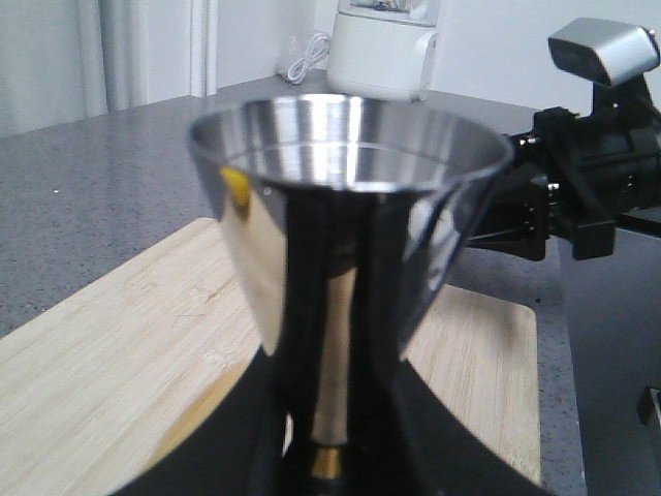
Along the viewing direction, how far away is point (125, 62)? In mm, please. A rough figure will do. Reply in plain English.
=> It's about 761 mm away.
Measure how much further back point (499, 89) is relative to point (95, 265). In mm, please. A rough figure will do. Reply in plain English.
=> The gap is 866 mm.
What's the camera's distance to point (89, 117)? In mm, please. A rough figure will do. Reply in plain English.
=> 712 mm or so.
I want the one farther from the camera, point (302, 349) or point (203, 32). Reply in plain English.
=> That would be point (203, 32).
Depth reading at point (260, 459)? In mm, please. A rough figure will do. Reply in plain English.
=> Roughly 65 mm from the viewpoint.
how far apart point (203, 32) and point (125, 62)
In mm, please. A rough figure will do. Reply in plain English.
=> ~175 mm
